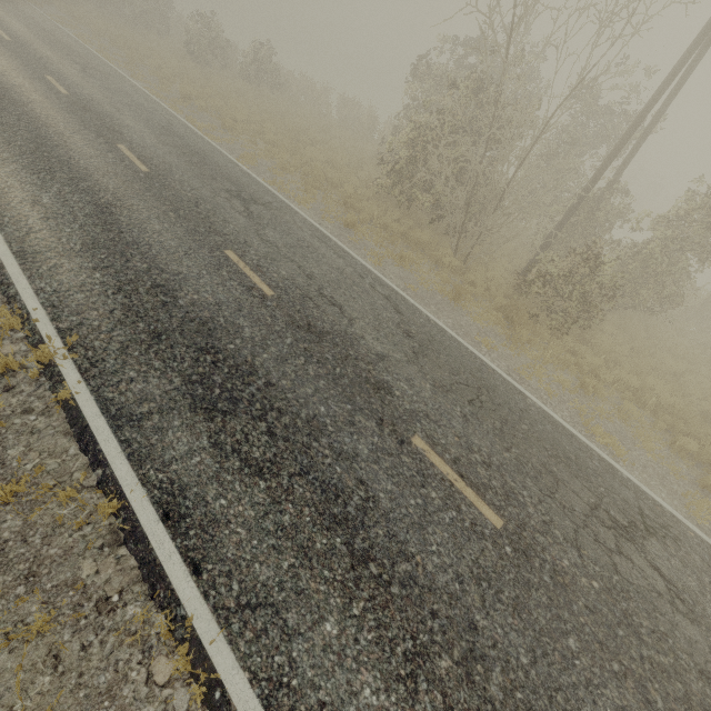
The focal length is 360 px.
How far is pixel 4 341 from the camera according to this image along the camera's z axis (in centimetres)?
505

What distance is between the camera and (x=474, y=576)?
452 centimetres

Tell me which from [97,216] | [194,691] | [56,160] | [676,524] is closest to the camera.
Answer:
[194,691]

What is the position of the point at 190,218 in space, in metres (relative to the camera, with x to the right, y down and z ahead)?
(-4.00, -3.33, 8.62)

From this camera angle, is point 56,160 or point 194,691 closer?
point 194,691

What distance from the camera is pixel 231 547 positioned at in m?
3.97

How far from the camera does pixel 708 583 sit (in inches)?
224

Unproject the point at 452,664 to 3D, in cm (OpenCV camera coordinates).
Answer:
(104, 329, 379)

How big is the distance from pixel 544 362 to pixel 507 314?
1954 mm

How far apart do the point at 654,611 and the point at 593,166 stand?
1752 cm

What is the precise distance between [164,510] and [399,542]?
284 cm

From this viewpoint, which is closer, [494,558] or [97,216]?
[494,558]

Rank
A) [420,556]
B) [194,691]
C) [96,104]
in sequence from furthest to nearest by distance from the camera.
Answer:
[96,104]
[420,556]
[194,691]

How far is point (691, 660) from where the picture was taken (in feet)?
15.2

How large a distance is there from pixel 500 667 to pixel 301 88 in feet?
109

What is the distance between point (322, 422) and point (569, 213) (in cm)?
1201

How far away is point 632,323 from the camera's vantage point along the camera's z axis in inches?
549

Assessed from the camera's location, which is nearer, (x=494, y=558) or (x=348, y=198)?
(x=494, y=558)

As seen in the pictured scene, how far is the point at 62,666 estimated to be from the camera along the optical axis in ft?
10.1

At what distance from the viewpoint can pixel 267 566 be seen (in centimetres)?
393

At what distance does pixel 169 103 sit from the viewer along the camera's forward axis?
600 inches

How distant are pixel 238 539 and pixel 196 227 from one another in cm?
716

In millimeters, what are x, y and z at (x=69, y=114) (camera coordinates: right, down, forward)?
(-8619, -7247, 10711)
